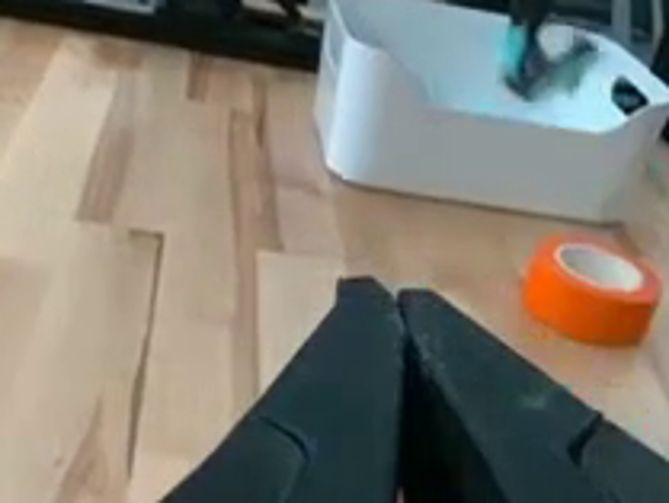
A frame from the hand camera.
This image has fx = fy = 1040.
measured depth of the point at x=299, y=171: 58.8 centimeters.
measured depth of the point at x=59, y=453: 35.0 centimeters.
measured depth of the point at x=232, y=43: 72.6 centimeters.
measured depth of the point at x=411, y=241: 54.6 centimeters.
